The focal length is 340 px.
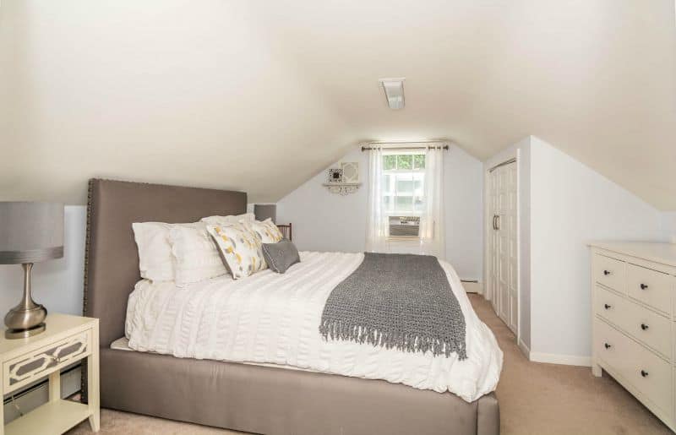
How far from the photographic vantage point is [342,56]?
6.98 feet

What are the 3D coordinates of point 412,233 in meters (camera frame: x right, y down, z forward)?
(1.08, 0.23, 4.87)

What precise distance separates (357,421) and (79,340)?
1.46 meters

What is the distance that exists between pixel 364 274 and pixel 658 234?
2.27 m

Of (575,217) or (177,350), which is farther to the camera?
(575,217)

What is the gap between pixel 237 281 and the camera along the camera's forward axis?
2143 mm

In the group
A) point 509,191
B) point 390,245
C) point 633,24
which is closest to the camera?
point 633,24

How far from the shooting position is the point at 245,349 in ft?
5.94

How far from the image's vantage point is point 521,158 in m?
3.03

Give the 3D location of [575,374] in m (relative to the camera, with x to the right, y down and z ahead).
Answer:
(1.77, 1.18, 2.51)

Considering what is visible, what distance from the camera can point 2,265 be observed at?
1815 mm

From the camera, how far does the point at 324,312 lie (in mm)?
1759

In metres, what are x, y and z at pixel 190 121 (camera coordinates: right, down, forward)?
(-0.92, -0.60, 2.09)

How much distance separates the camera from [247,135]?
8.93 ft

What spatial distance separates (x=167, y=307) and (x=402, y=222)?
3544 millimetres

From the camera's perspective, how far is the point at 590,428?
1.88 metres

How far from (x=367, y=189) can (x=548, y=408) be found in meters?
3.53

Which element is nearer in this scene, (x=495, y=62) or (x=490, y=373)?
(x=490, y=373)

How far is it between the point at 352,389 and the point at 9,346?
153cm

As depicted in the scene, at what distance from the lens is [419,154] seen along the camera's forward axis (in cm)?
495

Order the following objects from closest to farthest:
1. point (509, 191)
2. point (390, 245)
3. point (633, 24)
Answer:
point (633, 24) < point (509, 191) < point (390, 245)

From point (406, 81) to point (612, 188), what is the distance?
5.93 ft

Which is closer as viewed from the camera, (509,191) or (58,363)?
(58,363)
